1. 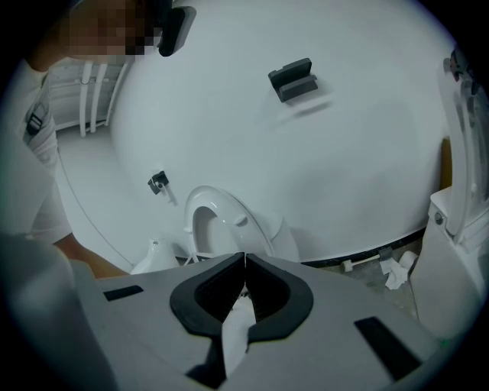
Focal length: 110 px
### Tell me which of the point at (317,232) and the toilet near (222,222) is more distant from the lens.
The point at (317,232).

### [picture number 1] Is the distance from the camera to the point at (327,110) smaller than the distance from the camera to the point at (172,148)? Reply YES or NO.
YES.

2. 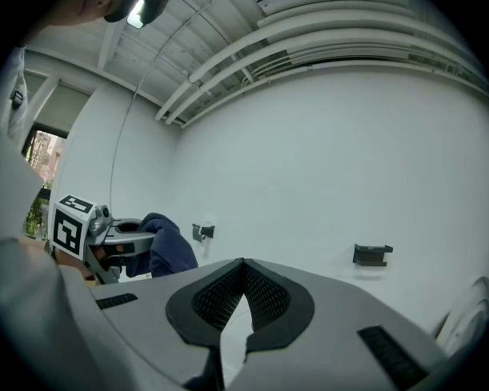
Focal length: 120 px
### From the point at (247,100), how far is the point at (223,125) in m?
0.386 meters.

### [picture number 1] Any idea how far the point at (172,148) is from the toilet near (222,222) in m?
0.707 meters.

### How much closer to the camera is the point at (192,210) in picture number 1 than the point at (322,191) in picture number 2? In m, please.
0.201 meters.

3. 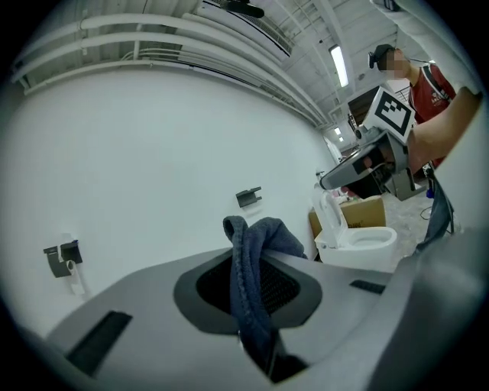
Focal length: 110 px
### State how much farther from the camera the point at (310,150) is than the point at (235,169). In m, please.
1.210 meters.

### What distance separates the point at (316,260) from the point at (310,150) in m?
1.944 meters.

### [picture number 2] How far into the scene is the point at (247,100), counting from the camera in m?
1.116 meters.

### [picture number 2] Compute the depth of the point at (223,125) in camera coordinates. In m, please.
1.215 meters.

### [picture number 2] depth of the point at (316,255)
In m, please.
0.533 meters.

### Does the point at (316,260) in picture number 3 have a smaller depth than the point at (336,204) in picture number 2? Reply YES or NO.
NO.

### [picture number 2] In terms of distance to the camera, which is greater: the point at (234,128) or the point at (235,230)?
The point at (234,128).

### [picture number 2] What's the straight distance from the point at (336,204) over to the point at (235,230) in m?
0.654 meters.

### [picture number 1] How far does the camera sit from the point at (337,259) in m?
0.583 meters.

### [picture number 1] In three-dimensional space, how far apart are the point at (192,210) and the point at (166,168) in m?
0.659 meters.

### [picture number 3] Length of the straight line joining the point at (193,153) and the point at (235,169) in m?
0.319 meters.

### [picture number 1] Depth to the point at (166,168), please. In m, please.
0.797 meters.

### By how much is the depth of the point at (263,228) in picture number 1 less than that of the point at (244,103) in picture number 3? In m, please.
0.902 meters.

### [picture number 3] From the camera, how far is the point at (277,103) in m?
1.936 meters.

